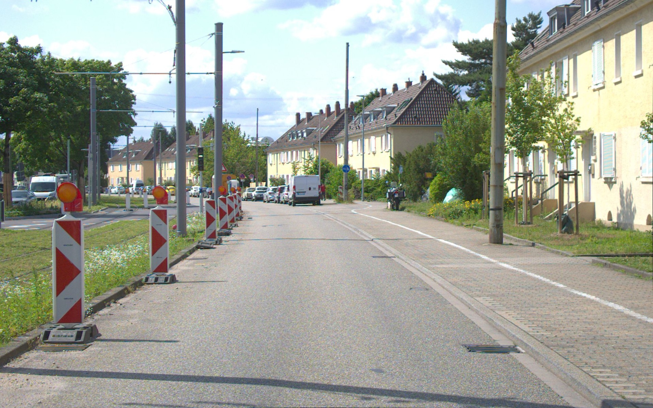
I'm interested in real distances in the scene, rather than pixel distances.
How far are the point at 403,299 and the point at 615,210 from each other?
22.5 meters

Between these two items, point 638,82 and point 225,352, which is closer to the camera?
point 225,352

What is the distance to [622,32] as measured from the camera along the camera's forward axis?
34.8m

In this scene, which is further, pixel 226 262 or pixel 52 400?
pixel 226 262

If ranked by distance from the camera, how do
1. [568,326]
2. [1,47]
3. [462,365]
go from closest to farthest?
[462,365] < [568,326] < [1,47]

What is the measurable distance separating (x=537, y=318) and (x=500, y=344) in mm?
1686

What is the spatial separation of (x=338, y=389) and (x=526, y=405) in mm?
1347

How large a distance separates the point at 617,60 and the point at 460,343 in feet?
86.8

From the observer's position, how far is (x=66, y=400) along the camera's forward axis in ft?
26.1

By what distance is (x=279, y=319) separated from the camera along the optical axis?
1249 cm

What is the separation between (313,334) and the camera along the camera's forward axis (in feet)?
36.7

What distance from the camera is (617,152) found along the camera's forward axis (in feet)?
114

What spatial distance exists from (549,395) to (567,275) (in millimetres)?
10061

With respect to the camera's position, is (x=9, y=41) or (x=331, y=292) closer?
(x=331, y=292)

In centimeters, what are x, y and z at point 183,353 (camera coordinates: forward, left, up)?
(1011, 122, -132)

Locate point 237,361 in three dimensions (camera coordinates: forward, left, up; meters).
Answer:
(9.60, 0.72, -1.32)

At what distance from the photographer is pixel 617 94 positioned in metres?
35.6

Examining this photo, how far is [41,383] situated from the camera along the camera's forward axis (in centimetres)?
872

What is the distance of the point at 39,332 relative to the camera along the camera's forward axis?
1116 centimetres

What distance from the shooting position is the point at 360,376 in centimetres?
884

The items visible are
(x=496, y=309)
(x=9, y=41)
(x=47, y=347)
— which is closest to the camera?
(x=47, y=347)

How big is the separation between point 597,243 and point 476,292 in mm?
11174

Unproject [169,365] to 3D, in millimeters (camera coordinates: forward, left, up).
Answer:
(9611, 1279, -1355)
